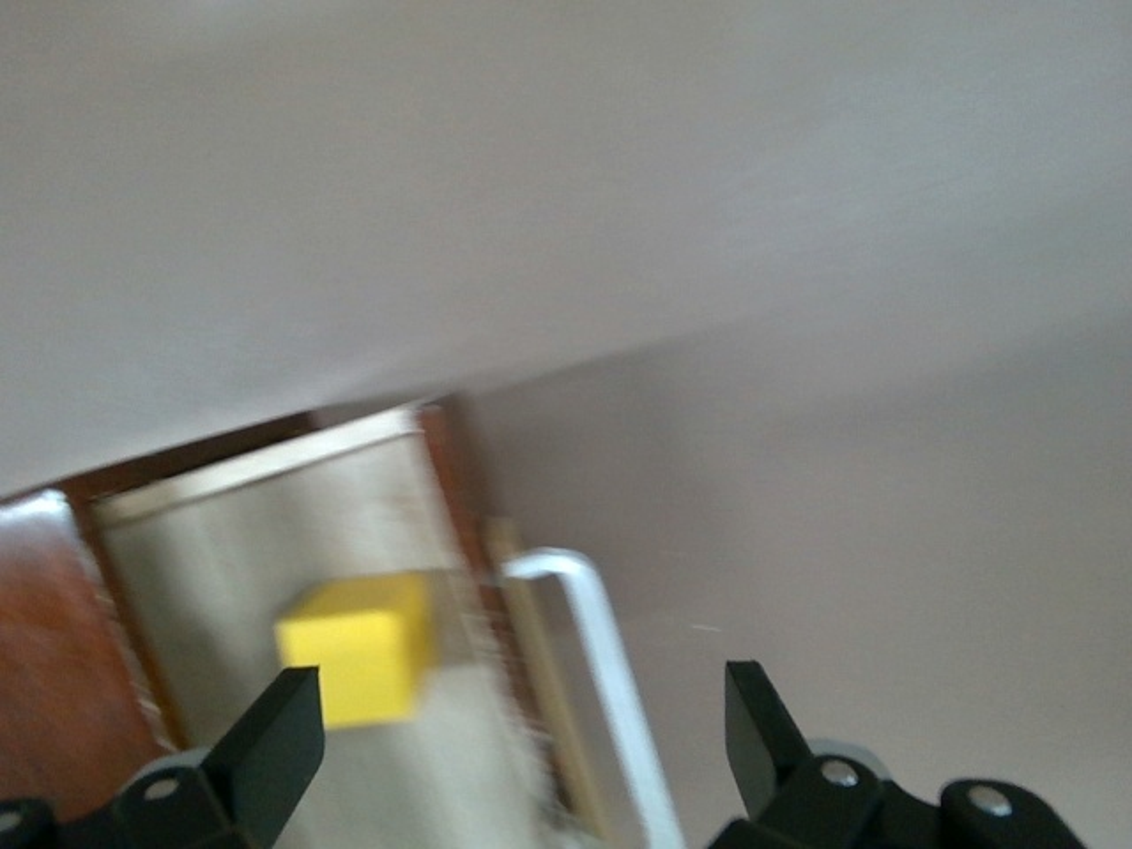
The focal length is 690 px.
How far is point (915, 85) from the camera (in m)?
0.393
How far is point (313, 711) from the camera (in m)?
0.146
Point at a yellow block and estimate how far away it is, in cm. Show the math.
Position in the image: (363, 628)
Edge pixels: (282, 660), (433, 642)
Size in the image = √((433 − 282)² + (660 − 642)²) = 152 px
True size ≈ 6.8 cm
Distance = focal length × true size ÷ size in the image = 690 × 6.8 ÷ 152 = 30.9 cm
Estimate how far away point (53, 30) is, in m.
0.422
